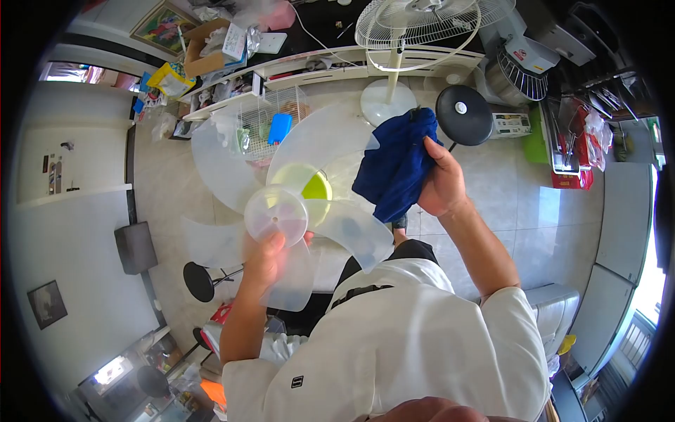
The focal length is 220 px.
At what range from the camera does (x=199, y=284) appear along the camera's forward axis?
115.3cm

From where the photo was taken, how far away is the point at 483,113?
0.794 meters

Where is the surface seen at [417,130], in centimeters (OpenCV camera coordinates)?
(10.6, -12.4, 26.9)

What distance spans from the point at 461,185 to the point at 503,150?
145.0 centimetres

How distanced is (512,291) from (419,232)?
3.579 feet

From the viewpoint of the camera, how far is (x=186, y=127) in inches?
44.43

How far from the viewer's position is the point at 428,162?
0.282 metres

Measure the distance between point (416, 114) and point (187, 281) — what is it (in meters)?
1.588

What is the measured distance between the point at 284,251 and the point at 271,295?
0.285 feet

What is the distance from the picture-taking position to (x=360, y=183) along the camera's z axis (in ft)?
1.208

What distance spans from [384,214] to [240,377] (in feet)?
1.248

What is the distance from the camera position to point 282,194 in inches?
10.93

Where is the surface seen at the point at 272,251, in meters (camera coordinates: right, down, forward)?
(-0.092, 0.043, 0.280)

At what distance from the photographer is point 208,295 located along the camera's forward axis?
1.165 m

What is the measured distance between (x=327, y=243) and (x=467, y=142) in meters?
1.105

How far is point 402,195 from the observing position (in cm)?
30.9

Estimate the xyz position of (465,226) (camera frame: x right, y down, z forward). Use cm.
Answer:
(20.1, 1.1, 30.9)

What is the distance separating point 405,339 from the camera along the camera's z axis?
0.228 m
